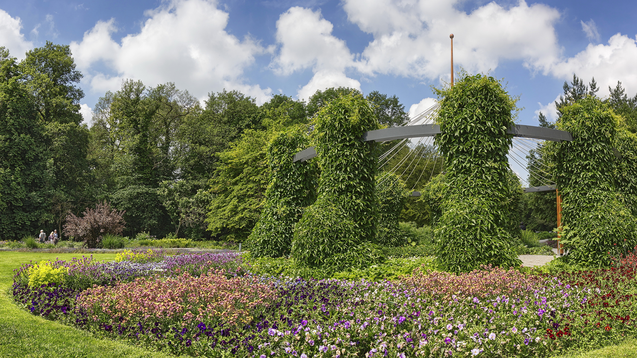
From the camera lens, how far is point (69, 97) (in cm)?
2517

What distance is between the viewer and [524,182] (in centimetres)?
1320

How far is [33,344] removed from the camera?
408 centimetres

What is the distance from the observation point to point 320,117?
7.57 m

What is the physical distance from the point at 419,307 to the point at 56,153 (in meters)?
24.5

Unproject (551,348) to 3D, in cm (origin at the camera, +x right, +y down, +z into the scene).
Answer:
(219, 159, 351)

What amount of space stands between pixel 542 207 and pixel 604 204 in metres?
20.7

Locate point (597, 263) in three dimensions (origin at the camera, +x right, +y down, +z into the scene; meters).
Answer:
(5.05, 1.53, 6.77)

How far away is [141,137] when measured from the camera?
24.3 metres

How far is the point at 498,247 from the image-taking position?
5.90m

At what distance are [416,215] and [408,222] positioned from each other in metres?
5.47

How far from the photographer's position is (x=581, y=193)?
7.16 metres

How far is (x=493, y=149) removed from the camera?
20.2 ft

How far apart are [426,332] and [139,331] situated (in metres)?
3.15

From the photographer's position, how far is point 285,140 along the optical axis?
366 inches

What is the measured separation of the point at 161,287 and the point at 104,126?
27.7 metres

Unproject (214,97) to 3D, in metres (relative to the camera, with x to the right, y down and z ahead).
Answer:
(-7.55, -5.96, 27.12)

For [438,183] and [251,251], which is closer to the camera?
[251,251]

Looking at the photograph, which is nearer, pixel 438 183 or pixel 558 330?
pixel 558 330

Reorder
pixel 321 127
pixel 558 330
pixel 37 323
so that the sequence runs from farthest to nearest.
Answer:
pixel 321 127
pixel 37 323
pixel 558 330

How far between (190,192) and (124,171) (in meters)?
4.56

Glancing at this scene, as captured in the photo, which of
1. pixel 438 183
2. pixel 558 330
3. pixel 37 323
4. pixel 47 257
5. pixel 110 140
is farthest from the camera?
pixel 110 140
